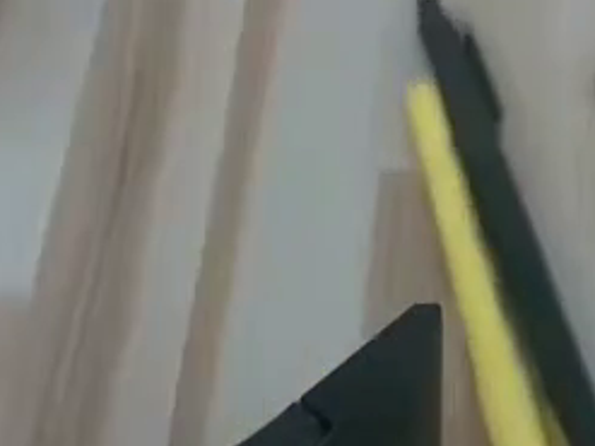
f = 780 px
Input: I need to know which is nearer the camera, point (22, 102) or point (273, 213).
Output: Between point (22, 102) and point (273, 213), the lens is nearest to point (273, 213).
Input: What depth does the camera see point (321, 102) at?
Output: The scene depth at point (321, 102) is 21.2 centimeters.
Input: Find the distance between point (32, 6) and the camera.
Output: In camera coordinates, point (32, 6) has a depth of 24.9 centimeters.
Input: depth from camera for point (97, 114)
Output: Point (97, 114) has a depth from the camera of 23.0 centimeters.
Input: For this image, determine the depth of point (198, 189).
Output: Point (198, 189) has a depth from the camera of 21.4 centimeters.
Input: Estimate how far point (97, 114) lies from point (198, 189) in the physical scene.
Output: Measured in 3D, the distance from point (198, 189) to point (97, 114) is 3.9 centimeters.
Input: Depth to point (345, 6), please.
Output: The distance from the camera to point (345, 6) is 21.9 centimeters.
